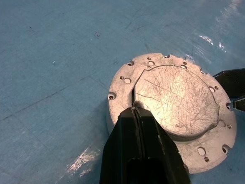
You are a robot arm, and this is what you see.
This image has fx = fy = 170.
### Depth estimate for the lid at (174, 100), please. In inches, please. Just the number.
4.3

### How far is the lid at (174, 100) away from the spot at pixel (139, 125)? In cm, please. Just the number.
4.3

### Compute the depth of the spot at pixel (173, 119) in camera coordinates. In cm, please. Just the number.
10.3

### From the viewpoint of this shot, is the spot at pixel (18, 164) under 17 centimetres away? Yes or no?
yes

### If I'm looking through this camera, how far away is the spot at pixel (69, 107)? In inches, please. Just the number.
5.7

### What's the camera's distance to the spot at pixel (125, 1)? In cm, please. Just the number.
23.9

